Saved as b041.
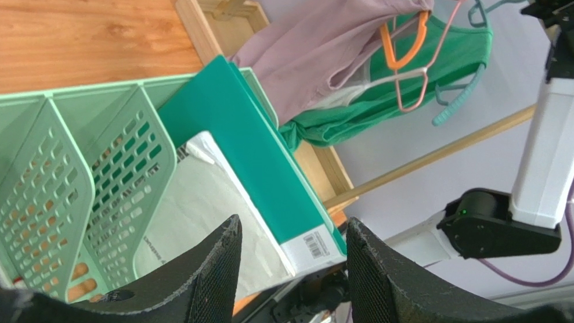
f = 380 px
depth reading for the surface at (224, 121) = 40.0 centimeters
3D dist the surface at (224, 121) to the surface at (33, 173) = 18.0 centimeters
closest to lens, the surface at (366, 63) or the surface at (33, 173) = the surface at (33, 173)
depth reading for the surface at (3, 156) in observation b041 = 34.4 centimeters
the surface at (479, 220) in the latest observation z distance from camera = 45.9 centimeters
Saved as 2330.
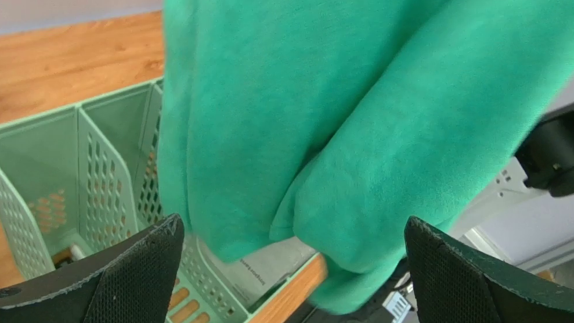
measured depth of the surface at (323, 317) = 61.8 centimeters
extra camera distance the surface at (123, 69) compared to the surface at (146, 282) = 64.9 centimeters
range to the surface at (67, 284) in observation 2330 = 8.1 centimeters
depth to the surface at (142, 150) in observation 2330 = 47.9 centimeters
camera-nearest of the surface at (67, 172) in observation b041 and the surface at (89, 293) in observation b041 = the surface at (67, 172) in observation b041
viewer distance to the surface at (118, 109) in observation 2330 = 39.7 centimeters
